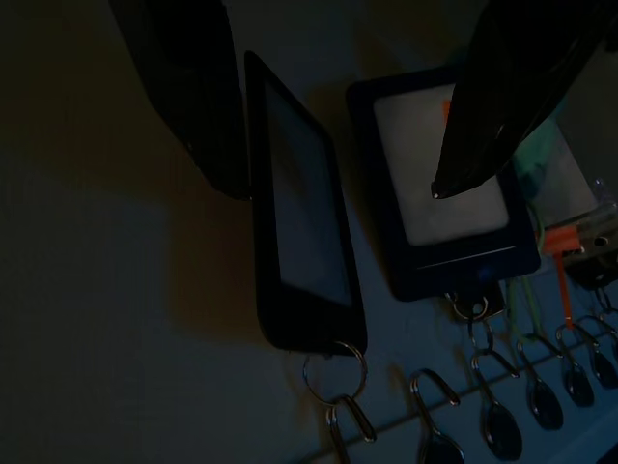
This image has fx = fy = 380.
Question: The spot at pixel (148,297) and the spot at pixel (562,413): distance in inches? Roughly is fine. Digits only.
Answer: 8

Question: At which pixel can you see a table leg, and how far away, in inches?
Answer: not in this picture

Question: Calculate the distance from the spot at pixel (468,309) to the spot at pixel (486,367). (in inches) Roughly is fine. Digits only.
Answer: 1

